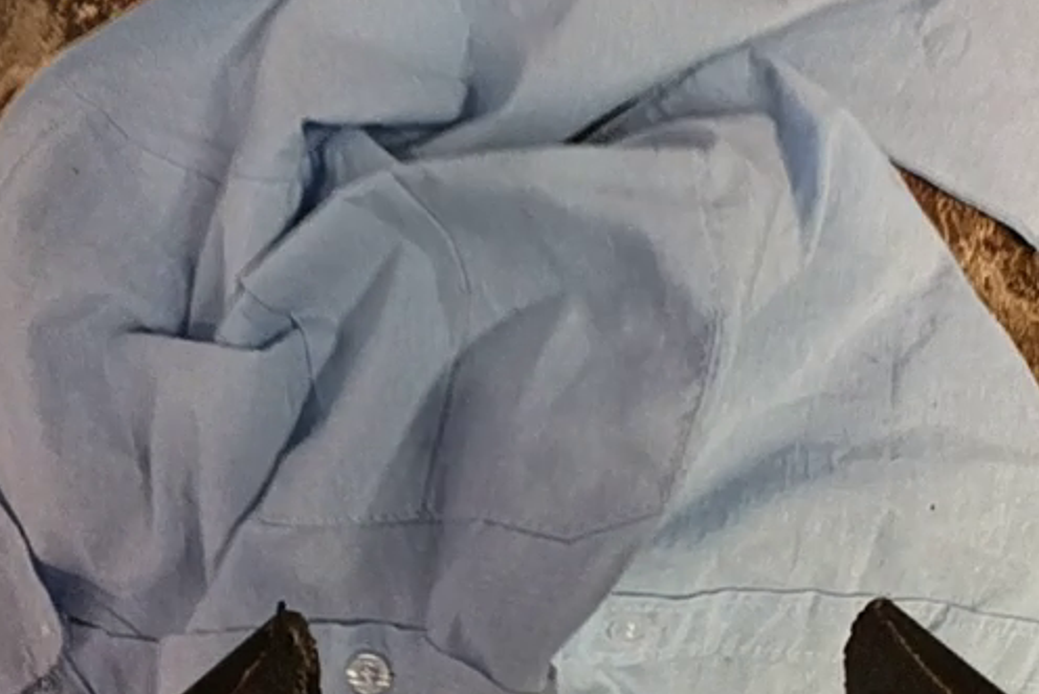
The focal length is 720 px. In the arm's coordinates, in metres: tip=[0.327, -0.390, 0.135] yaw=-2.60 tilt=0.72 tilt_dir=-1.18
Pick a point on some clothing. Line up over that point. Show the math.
Clothing: at (453, 284)
Where the gripper would land: (559, 607)
Offset right in the image ≈ -0.023 m
Offset up in the image ≈ 0.074 m
Image right, in the arm's axes = (cos(yaw), sin(yaw)) = (cos(-2.60), sin(-2.60)) = (-0.857, -0.516)
Image up, in the arm's axes = (-sin(yaw), cos(yaw)) = (0.516, -0.857)
Move = offset right * image right + offset up * image up = -0.023 * (-0.857, -0.516) + 0.074 * (0.516, -0.857) = (0.058, -0.052) m
Goal = tip + move = (0.327, -0.390) + (0.058, -0.052) = (0.385, -0.442) m
Distance to move = sqrt(0.058^2 + (-0.052)^2) = 0.078 m
Lined up before the move (within 0.02 m)? 0.078 >= 0.02, so no
